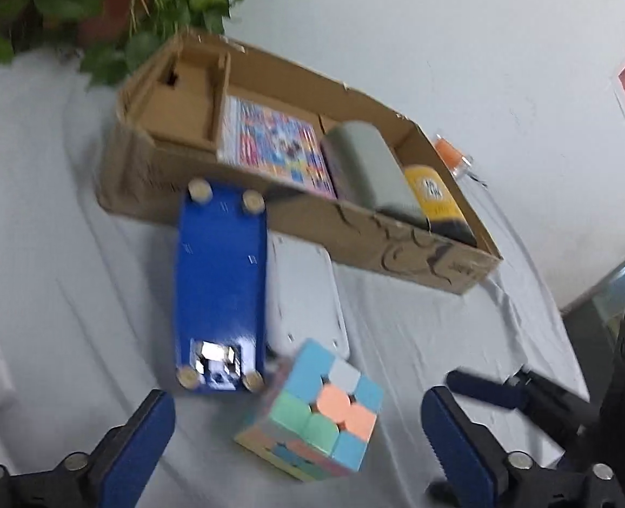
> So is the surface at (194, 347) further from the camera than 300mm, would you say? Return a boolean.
false
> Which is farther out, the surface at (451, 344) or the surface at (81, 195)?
The surface at (451, 344) sits farther back.
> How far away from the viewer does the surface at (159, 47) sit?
I'd say 352mm.
